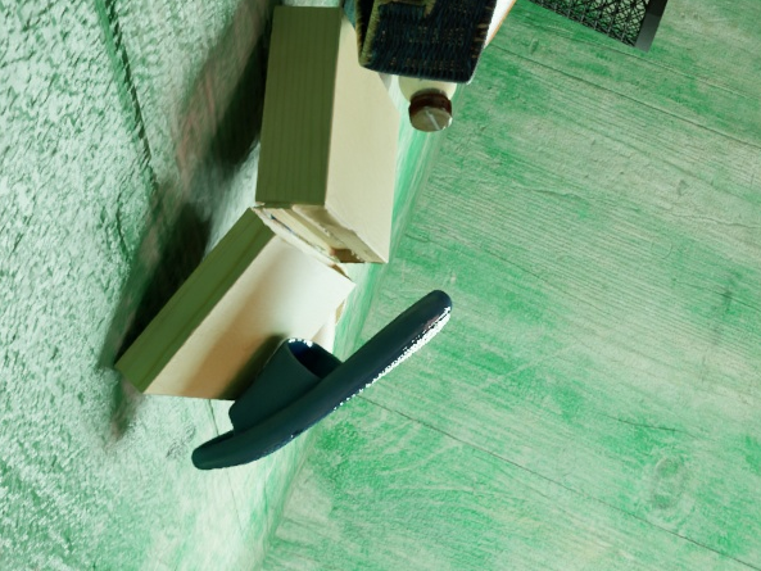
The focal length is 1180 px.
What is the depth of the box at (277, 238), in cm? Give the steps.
Endpoints: (345, 14), (173, 397)
Real size ≈ 28.5 cm
Size in the image = √((345 - 173)² + (397 - 14)²) = 420 px
Distance from the camera = focal length × real size / size in the image = 1180 × 28.5 / 420 = 80.1 cm
